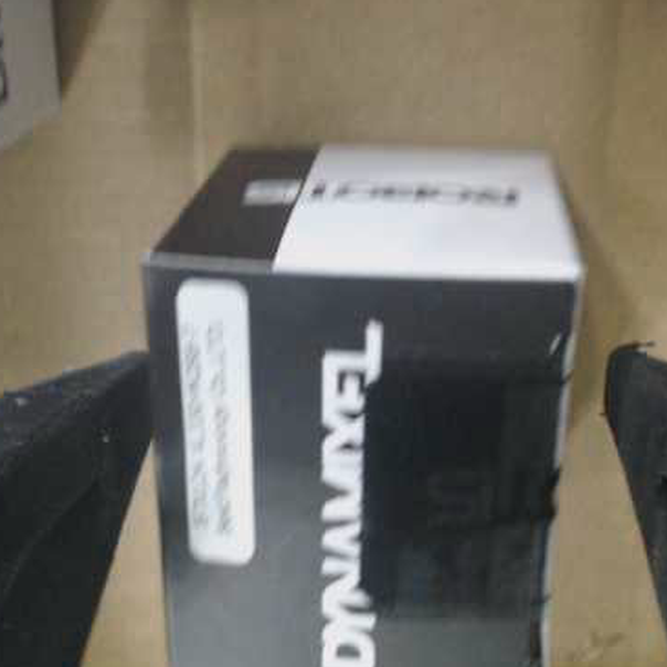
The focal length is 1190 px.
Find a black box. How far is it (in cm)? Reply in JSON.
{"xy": [364, 307], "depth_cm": 12.8}
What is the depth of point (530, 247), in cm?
13.3
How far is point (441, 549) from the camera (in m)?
0.139
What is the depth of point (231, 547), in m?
0.142
